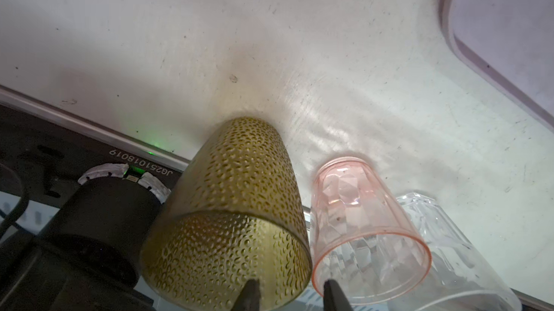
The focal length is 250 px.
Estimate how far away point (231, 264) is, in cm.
14.6
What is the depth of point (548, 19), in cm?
15.2
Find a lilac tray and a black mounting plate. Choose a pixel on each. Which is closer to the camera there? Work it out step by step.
Lilac tray: at (544, 15), depth ≈ 15.0 cm
Black mounting plate: at (45, 151), depth ≈ 17.5 cm
Compare the depths: 15.0 < 17.5
Closer: lilac tray
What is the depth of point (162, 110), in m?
0.175
